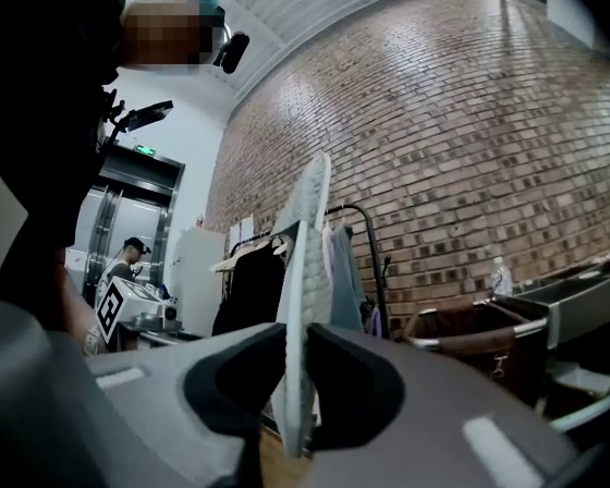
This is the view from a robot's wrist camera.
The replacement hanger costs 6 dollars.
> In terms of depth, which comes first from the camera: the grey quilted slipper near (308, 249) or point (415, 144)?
The grey quilted slipper near (308, 249)
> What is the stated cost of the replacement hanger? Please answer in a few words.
6 dollars
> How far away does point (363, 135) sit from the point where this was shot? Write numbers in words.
Ninety-three centimetres
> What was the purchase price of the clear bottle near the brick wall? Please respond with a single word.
Unknown
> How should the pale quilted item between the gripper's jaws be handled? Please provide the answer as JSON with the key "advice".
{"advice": "Grip it gently but securely so that the soft material is not crushed or dropped."}
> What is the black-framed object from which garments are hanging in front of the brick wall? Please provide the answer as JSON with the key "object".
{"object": "clothes rack"}
